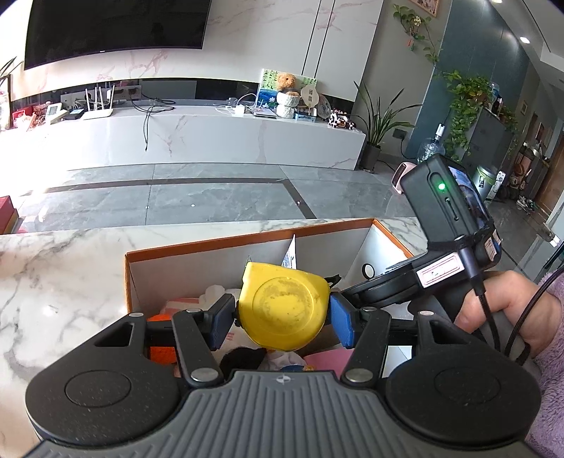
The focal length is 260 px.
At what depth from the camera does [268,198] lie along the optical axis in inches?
51.22

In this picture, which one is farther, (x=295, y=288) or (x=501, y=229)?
(x=501, y=229)

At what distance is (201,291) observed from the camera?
245 millimetres

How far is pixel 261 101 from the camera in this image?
5.027 feet

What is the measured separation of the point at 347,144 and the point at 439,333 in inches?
70.53

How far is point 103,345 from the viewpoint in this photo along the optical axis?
0.222 ft

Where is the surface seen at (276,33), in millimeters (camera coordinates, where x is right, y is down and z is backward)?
(-42, -1237, -1261)

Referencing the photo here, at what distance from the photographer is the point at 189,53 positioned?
3.909 ft

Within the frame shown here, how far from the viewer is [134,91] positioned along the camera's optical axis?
121.2 centimetres

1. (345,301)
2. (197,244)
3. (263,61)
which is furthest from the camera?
(263,61)

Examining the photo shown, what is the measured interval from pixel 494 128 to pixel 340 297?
10.097 ft

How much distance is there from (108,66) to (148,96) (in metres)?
0.35

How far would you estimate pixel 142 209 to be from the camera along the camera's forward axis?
3.404 ft

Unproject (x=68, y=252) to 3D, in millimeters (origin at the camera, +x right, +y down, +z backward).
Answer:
(-317, 24, -294)

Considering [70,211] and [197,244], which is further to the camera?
[70,211]

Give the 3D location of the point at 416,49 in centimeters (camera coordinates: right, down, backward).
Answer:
(107.9, -150.8, -152.5)

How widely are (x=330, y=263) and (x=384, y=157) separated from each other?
2.13 m

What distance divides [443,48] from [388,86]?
0.74 meters

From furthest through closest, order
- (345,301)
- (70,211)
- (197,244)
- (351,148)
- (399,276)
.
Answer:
(351,148), (70,211), (197,244), (399,276), (345,301)

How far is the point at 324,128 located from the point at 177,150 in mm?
917

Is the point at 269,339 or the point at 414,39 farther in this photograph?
the point at 414,39

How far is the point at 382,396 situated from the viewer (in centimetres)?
5.2

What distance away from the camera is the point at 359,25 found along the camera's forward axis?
4.333 ft
